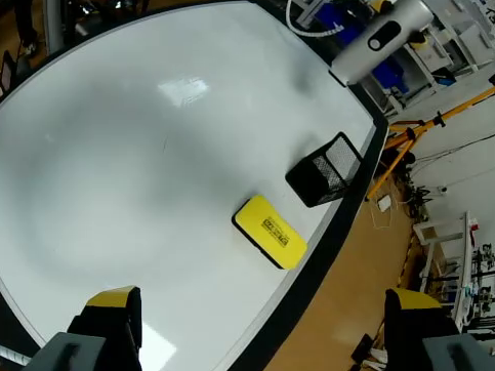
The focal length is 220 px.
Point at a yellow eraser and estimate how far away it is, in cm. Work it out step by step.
Location: (259, 221)
Edge pixels: (258, 247), (284, 220)
Apparent span = √((284 − 258)² + (247 − 220)²) = 37 px
Physical span ≈ 5.2 cm
Distance from the camera = focal length × physical span ÷ apparent span = 220 × 5.2 ÷ 37 = 30.9 cm
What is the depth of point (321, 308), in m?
1.240
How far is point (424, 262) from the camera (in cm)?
208.8
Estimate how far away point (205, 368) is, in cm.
21.6
